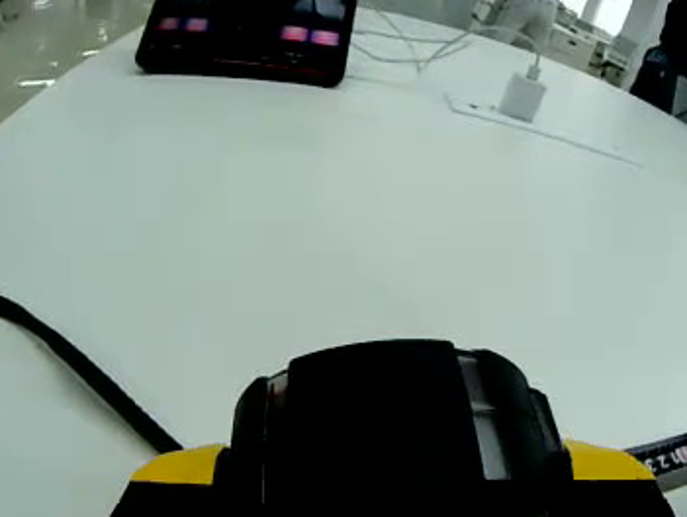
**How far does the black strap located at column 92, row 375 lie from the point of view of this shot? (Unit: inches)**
I'd estimate 5.2 in.

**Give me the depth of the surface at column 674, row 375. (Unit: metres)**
About 0.192 m.

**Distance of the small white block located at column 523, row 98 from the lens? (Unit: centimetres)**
The small white block located at column 523, row 98 sits about 42.5 cm away.

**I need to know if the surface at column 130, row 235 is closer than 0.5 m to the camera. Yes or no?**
Yes

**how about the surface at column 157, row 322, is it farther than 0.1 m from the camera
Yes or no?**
Yes

